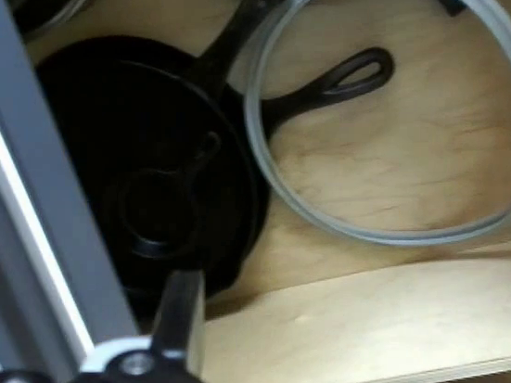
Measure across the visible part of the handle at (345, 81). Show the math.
Physical span ~ 12.9 cm
Opposite edges: (263, 123), (392, 58)
Span in the image = sqrt((392 - 263)**2 + (123 - 58)**2) = 144 px
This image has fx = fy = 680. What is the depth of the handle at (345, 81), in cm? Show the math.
Depth = focal length * physical span / span in the image = 680 * 12.9 / 144 = 60.9 cm
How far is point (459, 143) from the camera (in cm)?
63.0
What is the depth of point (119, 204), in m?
0.642
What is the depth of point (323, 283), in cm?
69.3
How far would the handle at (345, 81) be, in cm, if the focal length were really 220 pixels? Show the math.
Depth = focal length * physical span / span in the image = 220 * 12.9 / 144 = 19.7 cm
